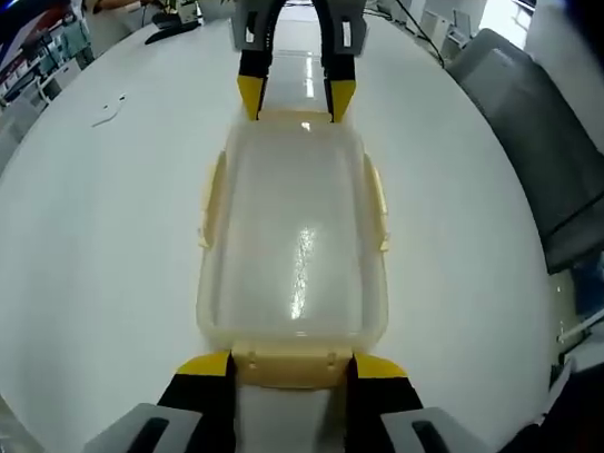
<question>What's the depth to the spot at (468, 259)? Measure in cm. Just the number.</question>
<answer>15.4</answer>
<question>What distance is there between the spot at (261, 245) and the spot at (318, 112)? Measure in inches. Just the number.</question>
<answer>4.8</answer>
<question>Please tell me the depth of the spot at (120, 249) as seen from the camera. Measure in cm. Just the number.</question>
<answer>14.3</answer>
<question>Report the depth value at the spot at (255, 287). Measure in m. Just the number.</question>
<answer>0.135</answer>
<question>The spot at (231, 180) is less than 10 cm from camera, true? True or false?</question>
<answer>False</answer>
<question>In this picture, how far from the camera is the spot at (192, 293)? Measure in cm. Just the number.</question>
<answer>13.4</answer>
